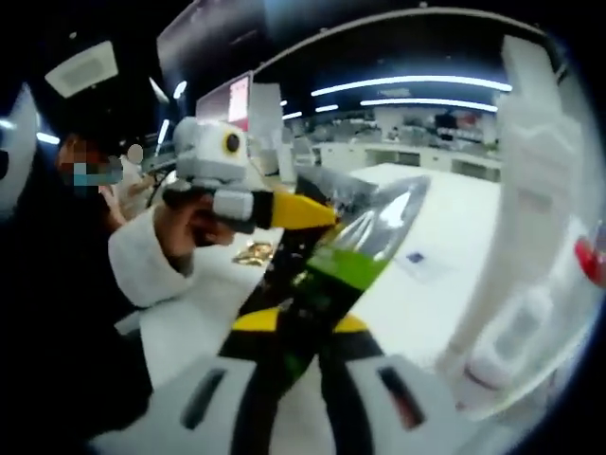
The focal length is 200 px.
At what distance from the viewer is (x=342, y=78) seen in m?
3.772

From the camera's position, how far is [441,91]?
2913 mm

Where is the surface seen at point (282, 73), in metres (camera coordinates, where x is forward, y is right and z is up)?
(3.769, -0.461, 3.681)

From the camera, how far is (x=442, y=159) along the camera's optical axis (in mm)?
1695

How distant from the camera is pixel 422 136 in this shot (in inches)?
146.74

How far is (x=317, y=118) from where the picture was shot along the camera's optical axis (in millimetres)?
4656

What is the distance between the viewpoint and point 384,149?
2.400 meters

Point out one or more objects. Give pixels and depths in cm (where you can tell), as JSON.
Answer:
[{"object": "flat pouch", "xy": [365, 242]}, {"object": "tall white bottle", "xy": [511, 327]}, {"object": "person", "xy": [66, 285]}, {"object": "small packet", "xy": [418, 258], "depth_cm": 24.5}]

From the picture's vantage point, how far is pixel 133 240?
0.165 metres

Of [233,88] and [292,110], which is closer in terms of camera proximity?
[233,88]

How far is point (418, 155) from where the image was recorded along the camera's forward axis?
2.077 meters

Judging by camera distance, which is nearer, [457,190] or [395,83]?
[457,190]

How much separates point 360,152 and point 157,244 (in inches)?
106.90

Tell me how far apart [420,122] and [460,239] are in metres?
4.897

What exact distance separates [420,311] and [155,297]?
1.011 feet

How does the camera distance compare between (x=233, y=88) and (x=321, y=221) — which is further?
(x=233, y=88)

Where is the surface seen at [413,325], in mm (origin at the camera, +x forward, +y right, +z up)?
(151, 107, -96)

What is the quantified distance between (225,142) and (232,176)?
0.129ft
